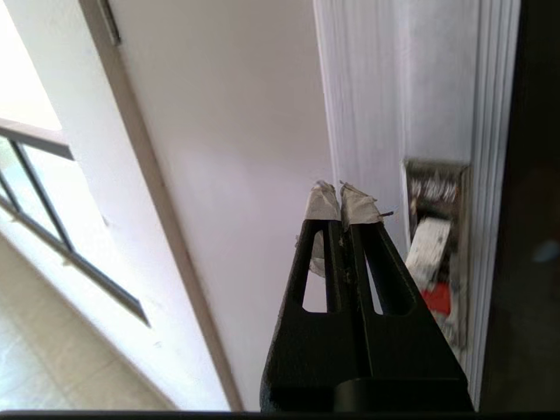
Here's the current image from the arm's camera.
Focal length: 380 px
- pixel (1, 366) depth beyond pixel (178, 295): 1307 mm
- est. distance pixel (178, 295) to pixel (1, 366): 2001 mm
- range to pixel (158, 178): 780 mm
- viewer distance to pixel (242, 93): 491 mm
- camera depth of pixel (248, 101): 490 mm
- d(pixel (216, 247), pixel (242, 93)): 354 mm
